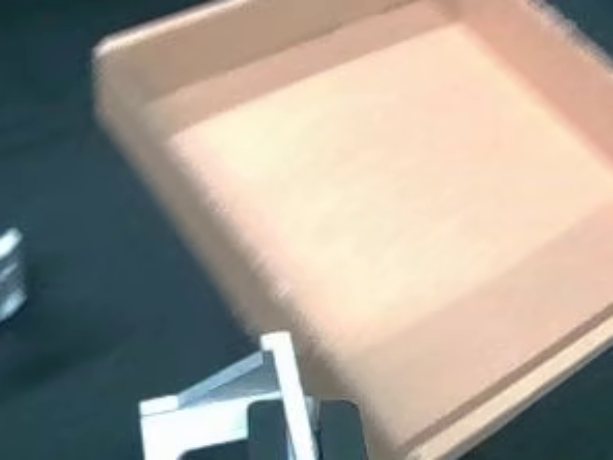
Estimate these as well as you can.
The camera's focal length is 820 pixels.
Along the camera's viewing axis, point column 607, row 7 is 46.5 cm out.
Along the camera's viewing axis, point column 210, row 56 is 36.0 cm out.
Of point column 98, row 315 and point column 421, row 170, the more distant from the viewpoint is point column 421, row 170.
